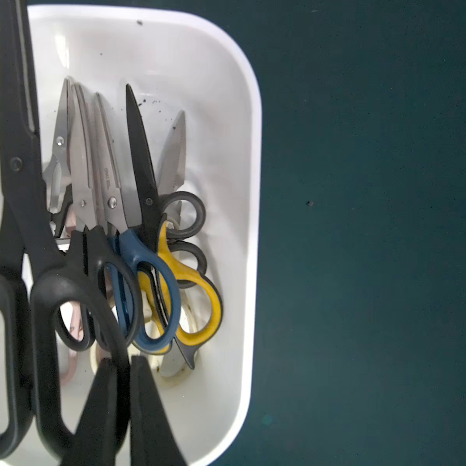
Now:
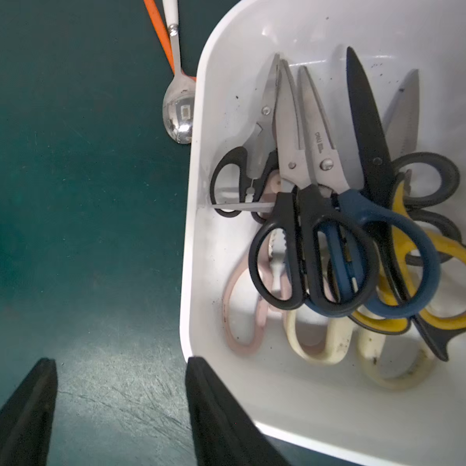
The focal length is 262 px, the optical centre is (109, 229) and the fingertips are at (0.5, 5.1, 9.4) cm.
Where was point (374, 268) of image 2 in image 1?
[138, 308]
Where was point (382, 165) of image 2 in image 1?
[153, 205]
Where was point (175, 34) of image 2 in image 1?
out of view
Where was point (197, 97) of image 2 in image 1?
out of view
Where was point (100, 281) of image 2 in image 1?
out of view
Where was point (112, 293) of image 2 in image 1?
out of view
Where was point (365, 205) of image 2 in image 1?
[136, 247]
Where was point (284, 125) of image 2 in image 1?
[76, 159]
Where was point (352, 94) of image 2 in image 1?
[130, 134]
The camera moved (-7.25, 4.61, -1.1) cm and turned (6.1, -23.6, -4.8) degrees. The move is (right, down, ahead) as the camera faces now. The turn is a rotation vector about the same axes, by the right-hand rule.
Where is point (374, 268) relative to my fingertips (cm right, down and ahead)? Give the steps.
Same point in image 1: (138, 308)
Lens distortion: small
Corrected for the turn = (138, 308) rotated by (-6.1, 23.6, 4.8) degrees = (254, 362)
Shift in x = 254 - 374 = -120 px
Pixels from centre = 254 - 109 = 145 px
Depth = (focal length * move right - pixels from centre * move ahead) / shift = (262 * (-7.25) - 145 * (-1.1)) / (-120) = (-1899.5 - (-159.5)) / (-120) = -1740 / (-120) = 14.5 cm
Right of the camera = (x - centre x) * depth / focal length = (374 - 109) * 14.5 / 262 = 14.7 cm
Down from the camera = (y - centre y) * depth / focal length = (268 - 229) * 14.5 / 262 = 2.2 cm
Offset = (right, down, depth) - fingertips = (14.7, 2.2, 14.5) - (0.5, 5.1, 9.4) = (14.2, -2.9, 5.1) cm
Between the fingers? no
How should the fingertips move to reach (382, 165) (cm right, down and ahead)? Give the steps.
Same point in image 1: (153, 205)
Lens distortion: small
Corrected for the turn = (153, 205) rotated by (-6.1, 23.6, 4.8) degrees = (281, 241)
Shift in x = 281 - 382 = -101 px
Pixels from centre = 281 - 109 = 172 px
Depth = (focal length * move right - pixels from centre * move ahead) / shift = (262 * (-7.25) - 172 * (-1.1)) / (-101) = (-1899.5 - (-189.2)) / (-101) = -1710.3 / (-101) = 16.9 cm
Right of the camera: about 17.7 cm
Down from the camera: about -3.8 cm
Offset = (right, down, depth) - fingertips = (17.7, -3.8, 16.9) - (0.5, 5.1, 9.4) = (17.2, -8.9, 7.5) cm
Between the fingers? no
